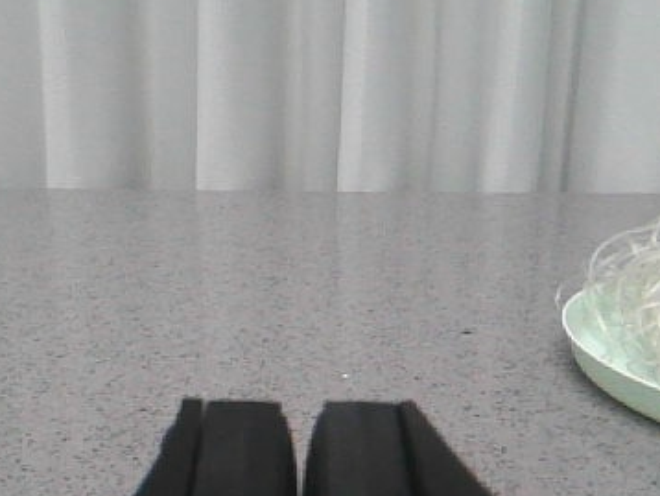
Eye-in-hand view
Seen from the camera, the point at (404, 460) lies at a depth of 103 mm.
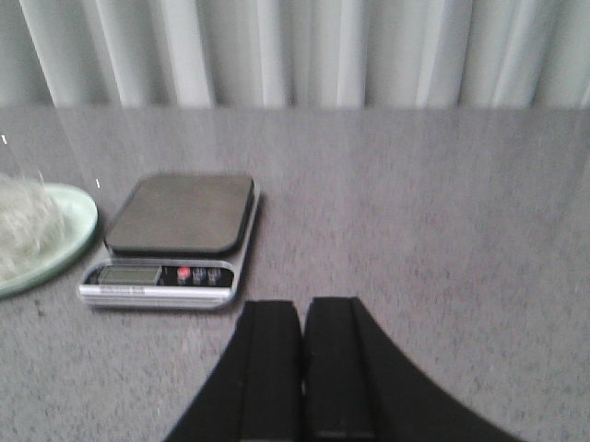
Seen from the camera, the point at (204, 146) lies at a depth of 683 mm.
